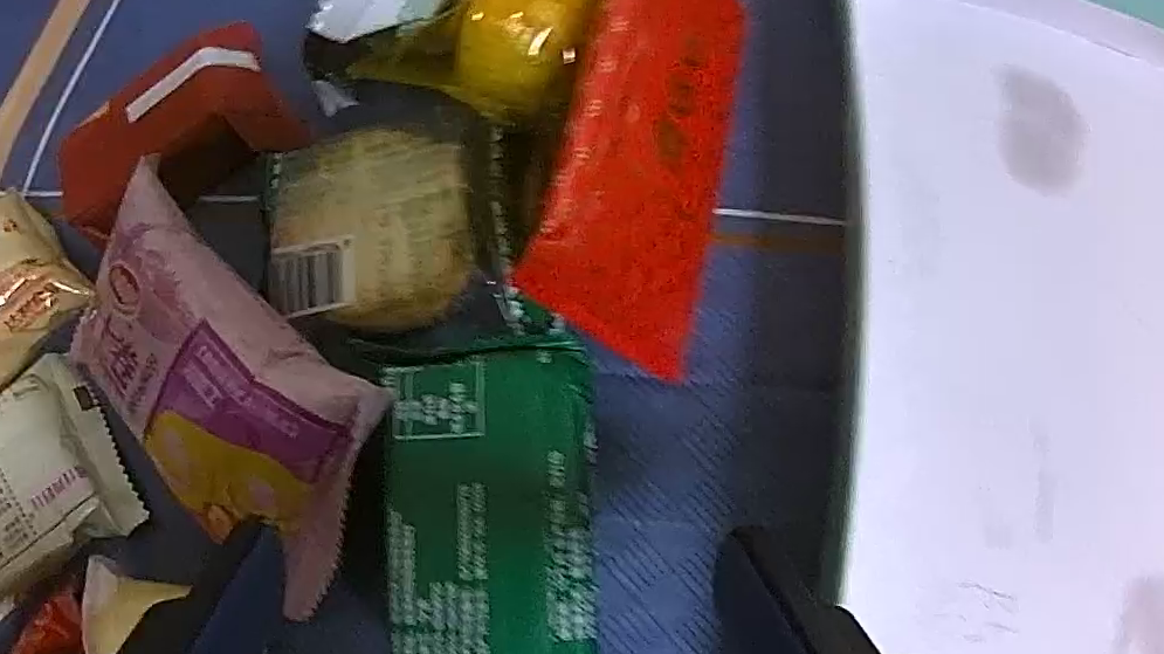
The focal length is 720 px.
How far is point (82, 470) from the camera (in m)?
0.172
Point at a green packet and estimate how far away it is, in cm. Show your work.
Pixel: (493, 509)
Edges: (384, 516), (591, 511)
Size in the image = √((591 − 384)² + (516 − 511)²) = 207 px
Actual size ≈ 4.1 cm
Depth = focal length × actual size ÷ size in the image = 720 × 4.1 ÷ 207 = 14.3 cm
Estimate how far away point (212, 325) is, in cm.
14.3
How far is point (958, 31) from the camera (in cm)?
17.6
